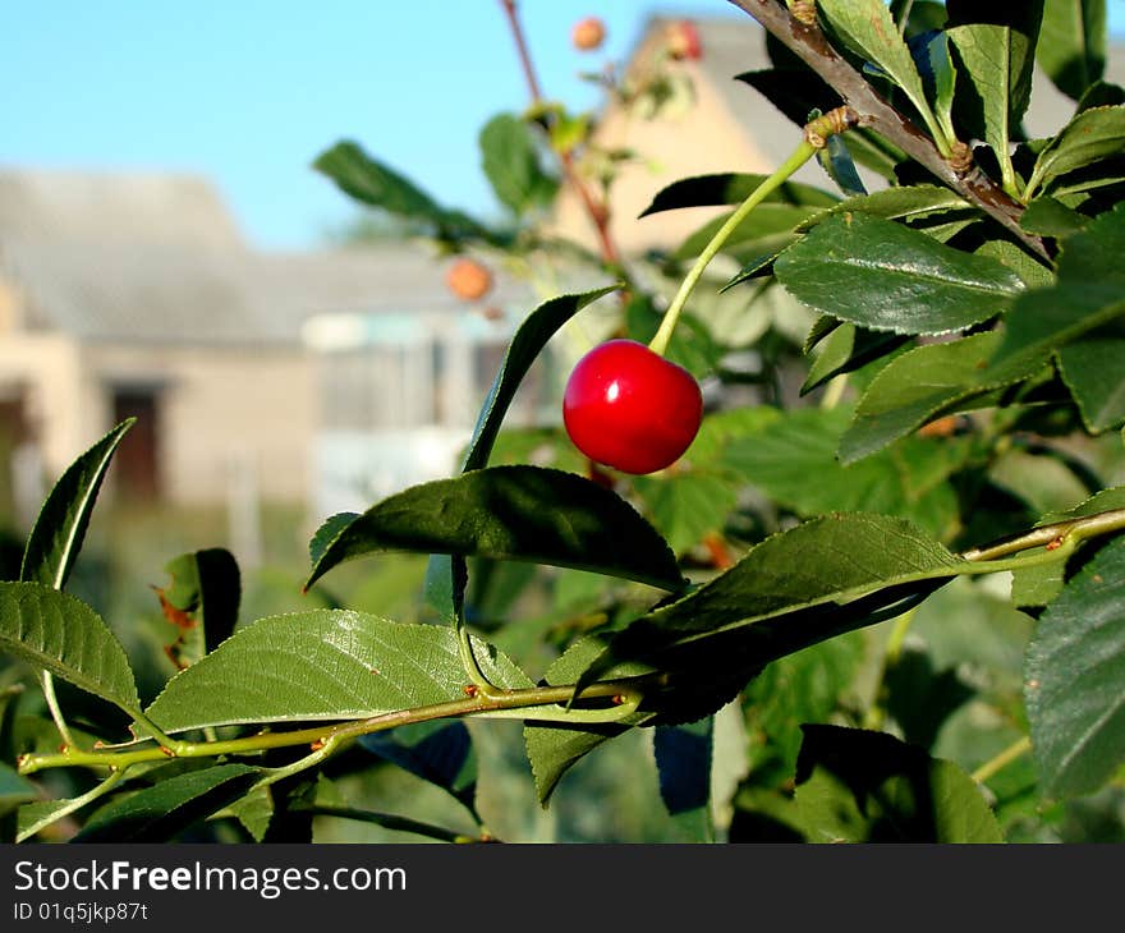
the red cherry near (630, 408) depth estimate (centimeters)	28.7
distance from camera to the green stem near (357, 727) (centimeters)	28.5
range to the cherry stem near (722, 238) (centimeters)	28.3
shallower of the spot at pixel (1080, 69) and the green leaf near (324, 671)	green leaf near (324, 671)
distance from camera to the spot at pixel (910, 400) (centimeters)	28.0
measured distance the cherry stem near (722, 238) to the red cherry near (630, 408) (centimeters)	2.6
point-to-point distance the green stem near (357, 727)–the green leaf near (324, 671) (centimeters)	0.9
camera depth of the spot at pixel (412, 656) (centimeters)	28.9
